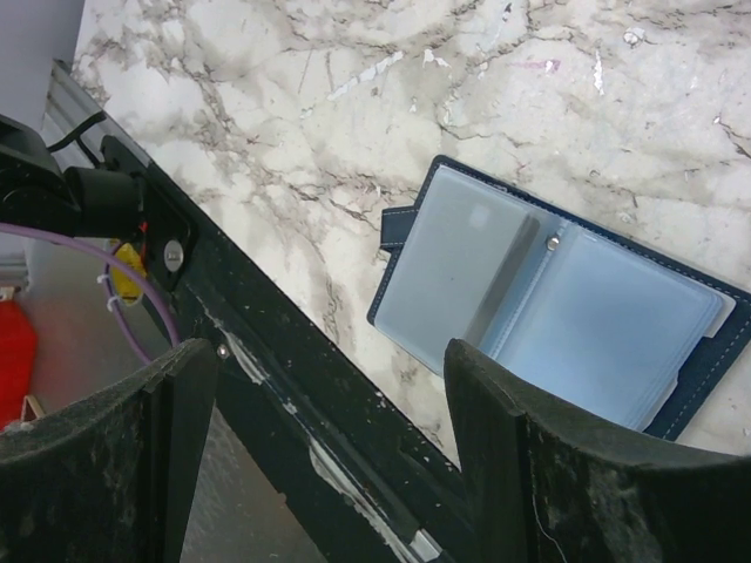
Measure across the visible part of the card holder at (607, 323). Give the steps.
Real span ~ 16.2 cm
Edges: (381, 237), (711, 387)
Apparent span = sqrt((711 - 381)**2 + (387 - 237)**2) = 362 px
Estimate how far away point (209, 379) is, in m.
0.14
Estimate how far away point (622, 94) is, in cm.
21.0
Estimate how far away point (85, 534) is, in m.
0.08
